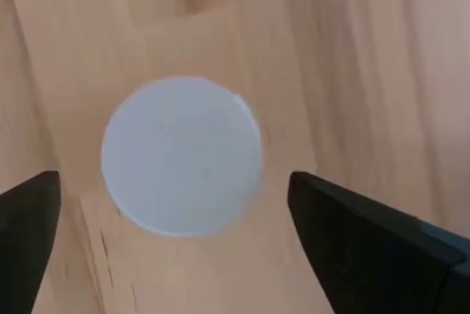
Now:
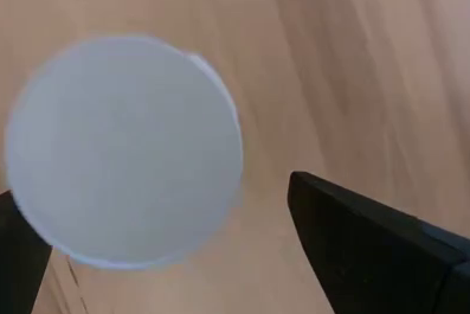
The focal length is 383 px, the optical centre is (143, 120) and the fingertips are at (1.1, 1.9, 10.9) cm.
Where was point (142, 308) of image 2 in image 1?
[157, 282]
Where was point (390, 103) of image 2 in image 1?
[377, 144]
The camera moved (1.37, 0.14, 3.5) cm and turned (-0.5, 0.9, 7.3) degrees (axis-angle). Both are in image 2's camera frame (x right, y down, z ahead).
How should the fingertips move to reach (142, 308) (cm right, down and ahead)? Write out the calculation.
In image 1: (157, 282)
Lens distortion: small
Without the rotation = (157, 282) rotated by (0.5, -0.9, -7.3) degrees = (171, 275)
Parallax in y = 275 - 308 = -33 px
Pixels from centre = 275 - 120 = 155 px
Depth = (focal length × move down - pixels from centre × move ahead) / parallax = (383 × 0.14 - 155 × 3.5) / (-33) = (53.62 - 542.5) / (-33) = -488.88 / (-33) = 14.8 cm
Right of the camera = (x - centre x) × depth / focal length = (142 - 143) × 14.8 / 383 = 0.0 cm
Down from the camera = (y - centre y) × depth / focal length = (308 - 120) × 14.8 / 383 = 7.3 cm
Offset = (right, down, depth) - fingertips = (0.0, 7.3, 14.8) - (1.1, 1.9, 10.9) = (-1.1, 5.4, 3.9) cm
Is that point where the fingertips would close? no
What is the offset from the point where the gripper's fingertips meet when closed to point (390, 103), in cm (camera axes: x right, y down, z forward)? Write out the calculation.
In image 1: (377, 144)
Lens distortion: small
Without the rotation = (377, 144) rotated by (0.5, -0.9, -7.3) degrees = (370, 111)
Parallax in x = 370 - 390 = -20 px
Pixels from centre = 370 - 143 = 227 px
Depth = (focal length × move right - pixels from centre × move ahead) / parallax = (383 × 1.37 - 227 × 3.5) / (-20) = (524.71 - 794.5) / (-20) = -269.79 / (-20) = 13.5 cm
Right of the camera = (x - centre x) × depth / focal length = (390 - 143) × 13.5 / 383 = 8.7 cm
Down from the camera = (y - centre y) × depth / focal length = (103 - 120) × 13.5 / 383 = -0.6 cm
Offset = (right, down, depth) - fingertips = (8.7, -0.6, 13.5) - (1.1, 1.9, 10.9) = (7.6, -2.5, 2.6) cm
Is that point where the fingertips would close? no
